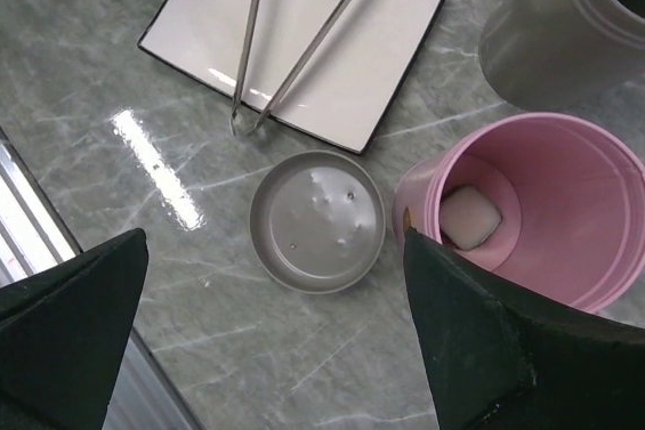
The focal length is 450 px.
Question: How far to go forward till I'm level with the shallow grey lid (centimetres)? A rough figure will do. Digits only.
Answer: 14

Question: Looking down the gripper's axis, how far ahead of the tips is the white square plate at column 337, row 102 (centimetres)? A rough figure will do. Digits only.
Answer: 21

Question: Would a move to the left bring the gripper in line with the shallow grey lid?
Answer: Nope.

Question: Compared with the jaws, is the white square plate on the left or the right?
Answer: right

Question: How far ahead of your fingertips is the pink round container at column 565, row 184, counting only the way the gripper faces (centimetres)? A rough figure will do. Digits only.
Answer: 10

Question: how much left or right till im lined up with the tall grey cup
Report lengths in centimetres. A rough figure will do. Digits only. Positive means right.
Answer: 17

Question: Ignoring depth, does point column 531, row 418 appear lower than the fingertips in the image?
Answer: Yep.

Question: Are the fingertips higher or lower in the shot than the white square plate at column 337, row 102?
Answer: Lower.

